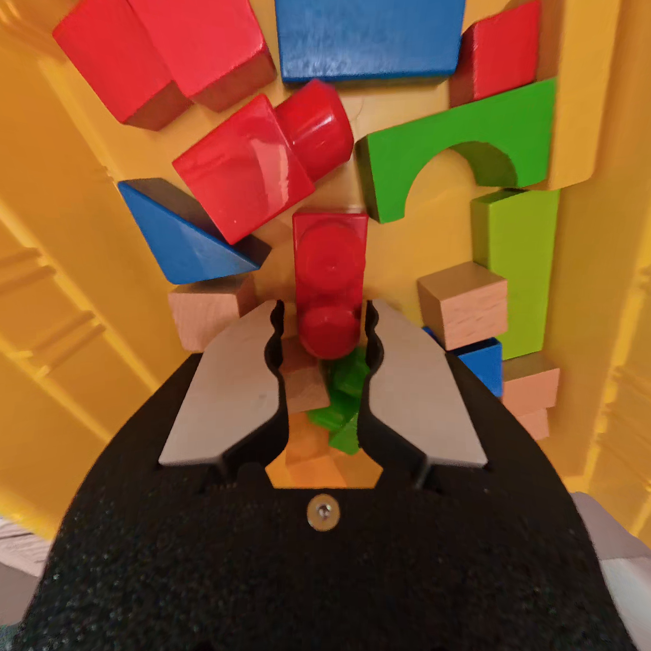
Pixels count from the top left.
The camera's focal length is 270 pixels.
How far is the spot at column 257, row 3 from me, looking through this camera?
9.5cm
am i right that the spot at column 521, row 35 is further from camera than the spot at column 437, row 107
no
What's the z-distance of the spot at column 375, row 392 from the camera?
7.7cm
